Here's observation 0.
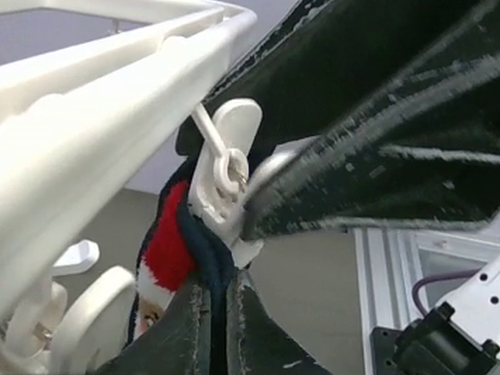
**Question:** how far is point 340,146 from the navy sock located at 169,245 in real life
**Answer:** 4.9 cm

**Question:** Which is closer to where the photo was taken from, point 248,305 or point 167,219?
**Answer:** point 248,305

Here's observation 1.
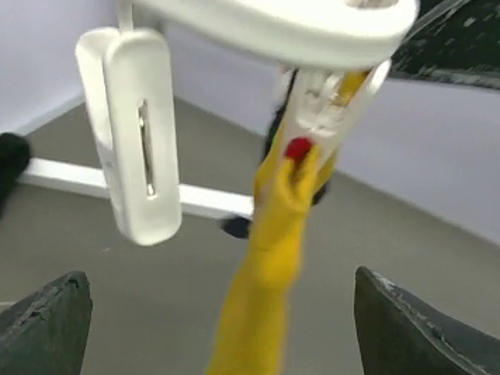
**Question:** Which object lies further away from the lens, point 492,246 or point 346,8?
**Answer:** point 492,246

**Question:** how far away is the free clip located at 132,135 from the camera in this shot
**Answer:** 12.5 cm

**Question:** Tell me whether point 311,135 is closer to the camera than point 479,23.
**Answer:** yes

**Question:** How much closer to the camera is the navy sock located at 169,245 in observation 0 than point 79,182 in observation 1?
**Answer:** 51.5 cm

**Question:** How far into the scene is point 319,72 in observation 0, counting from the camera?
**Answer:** 15.0 cm

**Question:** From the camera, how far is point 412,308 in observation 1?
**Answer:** 11.4 cm

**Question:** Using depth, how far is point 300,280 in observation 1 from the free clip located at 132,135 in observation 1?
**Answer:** 51.1 cm

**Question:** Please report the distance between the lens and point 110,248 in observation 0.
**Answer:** 66.8 cm

